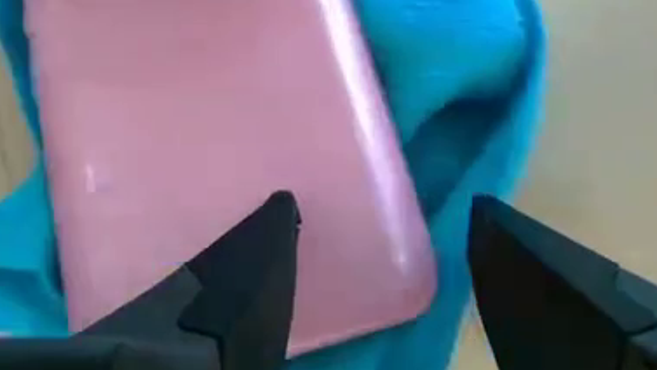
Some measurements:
fingers to the microfiber cloth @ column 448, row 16 forward along the gripper's pointing direction = 1 inch.
distance, fingertips to the pink phone = 2 inches.
the microfiber cloth horizontal side vs hand = Right.
